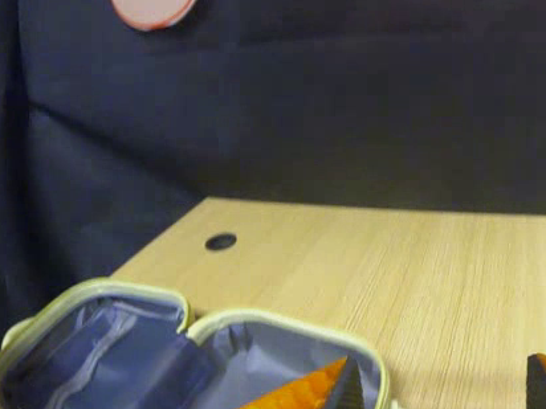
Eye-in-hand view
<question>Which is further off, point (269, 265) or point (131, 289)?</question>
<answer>Point (269, 265).</answer>
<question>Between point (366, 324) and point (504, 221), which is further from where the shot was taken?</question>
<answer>Point (504, 221).</answer>
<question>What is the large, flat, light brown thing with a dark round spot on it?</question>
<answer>It is a table with a wood-grain top.</answer>
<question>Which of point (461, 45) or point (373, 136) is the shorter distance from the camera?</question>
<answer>Point (461, 45).</answer>
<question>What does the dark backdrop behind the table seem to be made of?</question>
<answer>It seems to be made of fabric.</answer>
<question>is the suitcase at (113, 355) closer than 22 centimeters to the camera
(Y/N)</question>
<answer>N.</answer>
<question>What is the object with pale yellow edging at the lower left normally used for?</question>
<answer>It is normally used for storing and carrying things.</answer>
